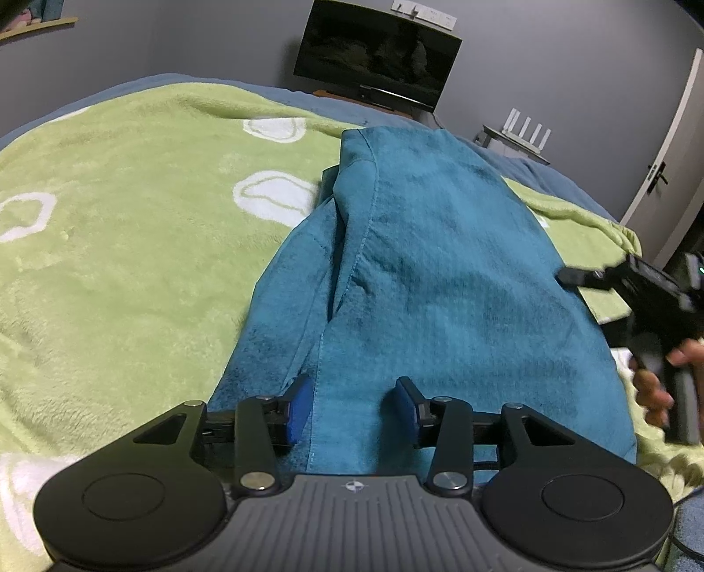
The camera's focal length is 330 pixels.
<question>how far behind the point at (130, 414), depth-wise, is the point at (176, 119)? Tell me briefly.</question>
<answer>The extra depth of the point at (176, 119) over the point at (130, 414) is 30.1 cm.</answer>
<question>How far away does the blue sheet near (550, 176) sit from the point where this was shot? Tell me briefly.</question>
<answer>Seen from the camera, the blue sheet near (550, 176) lies at a depth of 88.4 cm.</answer>
